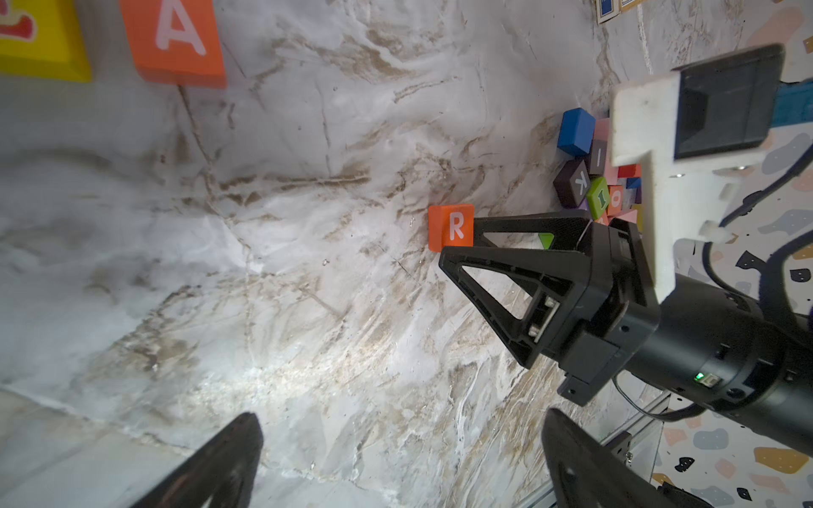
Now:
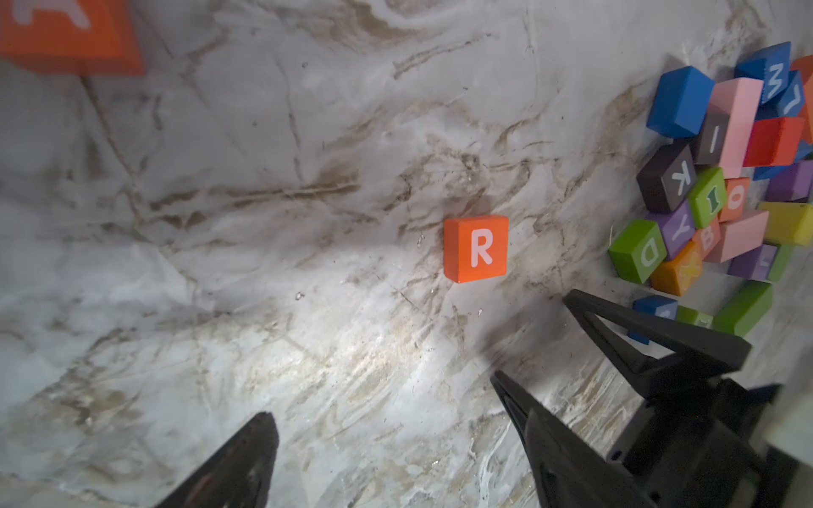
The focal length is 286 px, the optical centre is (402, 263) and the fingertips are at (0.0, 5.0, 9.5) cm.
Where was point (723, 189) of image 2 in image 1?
[607, 192]
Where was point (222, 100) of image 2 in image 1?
[277, 109]
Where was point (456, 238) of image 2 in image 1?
[438, 219]
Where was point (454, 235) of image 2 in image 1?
[437, 216]
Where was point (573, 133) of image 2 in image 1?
[511, 148]
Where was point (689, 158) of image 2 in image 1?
[585, 169]
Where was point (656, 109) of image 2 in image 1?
[562, 134]
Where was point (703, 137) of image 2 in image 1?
[592, 155]
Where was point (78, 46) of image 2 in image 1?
[192, 66]
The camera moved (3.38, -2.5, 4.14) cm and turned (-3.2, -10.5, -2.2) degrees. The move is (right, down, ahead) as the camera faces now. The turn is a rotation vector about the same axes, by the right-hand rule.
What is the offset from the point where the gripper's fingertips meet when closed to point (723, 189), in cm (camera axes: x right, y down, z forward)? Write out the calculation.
In image 1: (607, 192)
Lens distortion: small, but non-square pixels can throw off triangulation
Depth ≈ 19.6 cm
Right of the camera ≈ 22.1 cm
Down from the camera ≈ -4.9 cm
Offset = (right, down, depth) − fingertips = (22.1, -4.9, 19.6) − (0.0, 5.0, 9.5) = (22.1, -9.9, 10.1) cm
Between the fingers? no
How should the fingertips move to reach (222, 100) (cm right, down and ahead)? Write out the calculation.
In image 1: (277, 109)
Lens distortion: small
Without the rotation = (277, 109) rotated by (3.2, 10.5, 2.2) degrees = (339, 94)
Disparity in x = 339 − 222 = 117 px
Pixels from centre = 339 − 402 = -63 px
Depth = (focal length × move right − pixels from centre × move ahead) / disparity = (286 × 3.38 − (-63) × 4.14) / 117 = (966.68 − (-260.82)) / 117 = 1227.5 / 117 = 10.5 cm
Right of the camera ≈ -6.6 cm
Down from the camera ≈ -5.6 cm
Offset = (right, down, depth) − fingertips = (-6.6, -5.6, 10.5) − (0.0, 5.0, 9.5) = (-6.6, -10.6, 1.0) cm
Between the fingers? no
